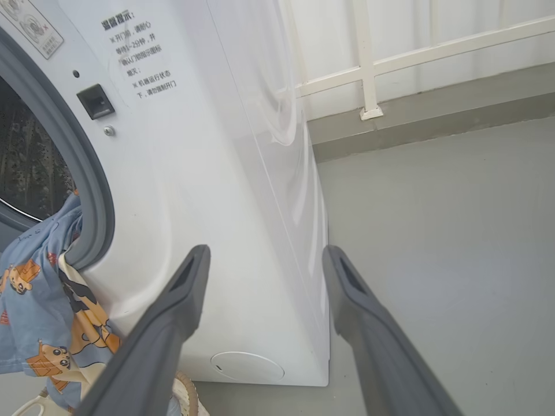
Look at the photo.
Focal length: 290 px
deeper of pixel x=461, y=88 and pixel x=470, y=231:
Pixel x=461, y=88.
pixel x=90, y=299 range from camera:
32.1 cm.
range to pixel x=403, y=44:
79.1 cm.
direct distance pixel x=90, y=299–pixel x=403, y=44:
93.3 cm.
